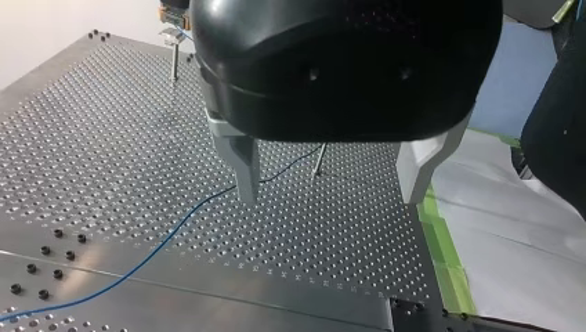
The distance between the lens and pixel (483, 87) is 1303 millimetres.
The distance between the lens and pixel (26, 137) is 677 millimetres.
The distance between the lens and the thin post at (318, 161) is 776 millimetres.
The distance between the lens and pixel (358, 259) is 635 millimetres.
